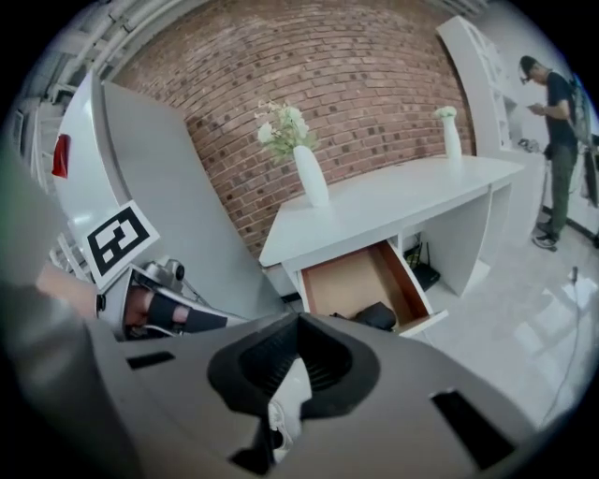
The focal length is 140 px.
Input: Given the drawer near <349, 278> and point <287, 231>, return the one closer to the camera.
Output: Point <287, 231> is nearer the lens.
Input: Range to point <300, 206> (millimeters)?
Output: Approximately 568 millimeters.
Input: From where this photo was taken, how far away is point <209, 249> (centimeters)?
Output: Roughly 51.5 centimeters.
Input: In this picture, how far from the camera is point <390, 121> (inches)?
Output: Looks like 24.4 inches.
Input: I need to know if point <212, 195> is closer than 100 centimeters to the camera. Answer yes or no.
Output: yes
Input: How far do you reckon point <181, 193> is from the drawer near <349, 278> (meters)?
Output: About 0.700 meters.
